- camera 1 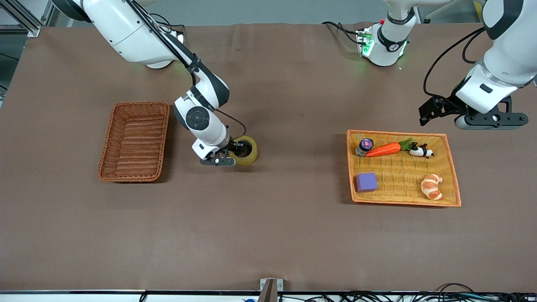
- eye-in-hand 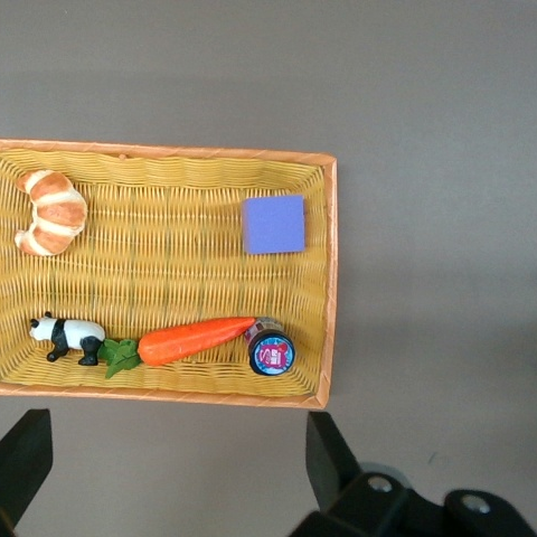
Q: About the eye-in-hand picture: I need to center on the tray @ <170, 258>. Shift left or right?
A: left
